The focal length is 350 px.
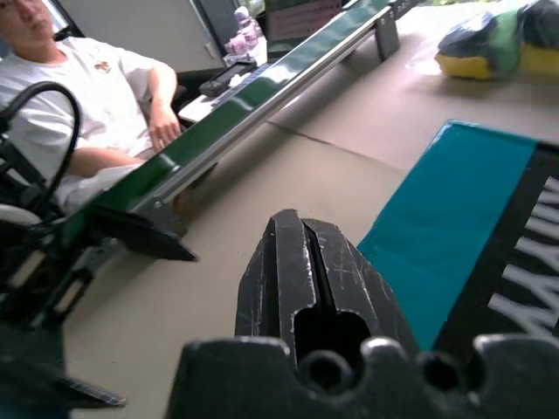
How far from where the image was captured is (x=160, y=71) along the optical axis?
100.0 centimetres

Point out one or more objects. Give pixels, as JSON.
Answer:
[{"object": "white shirt", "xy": [79, 96]}]

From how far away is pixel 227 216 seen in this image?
0.42m

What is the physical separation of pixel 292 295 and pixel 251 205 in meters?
0.36

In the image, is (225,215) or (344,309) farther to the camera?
(225,215)

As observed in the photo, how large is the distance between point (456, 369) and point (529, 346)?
0.044ft

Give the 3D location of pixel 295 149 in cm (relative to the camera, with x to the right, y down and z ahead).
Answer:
(2.7, -8.0, 46.8)

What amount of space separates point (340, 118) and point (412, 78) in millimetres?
116

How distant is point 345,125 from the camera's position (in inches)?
18.21

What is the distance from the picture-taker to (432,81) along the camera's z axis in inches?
17.78

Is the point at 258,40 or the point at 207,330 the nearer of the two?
the point at 207,330

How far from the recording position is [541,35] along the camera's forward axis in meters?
0.35

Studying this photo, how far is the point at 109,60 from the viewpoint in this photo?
988 millimetres

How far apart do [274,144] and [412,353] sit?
447 millimetres

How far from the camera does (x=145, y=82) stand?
1007 mm

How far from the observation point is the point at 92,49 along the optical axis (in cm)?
97.4

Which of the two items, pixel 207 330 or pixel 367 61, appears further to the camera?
pixel 367 61

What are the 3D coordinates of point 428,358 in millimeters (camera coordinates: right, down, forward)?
(27, 27, 62)
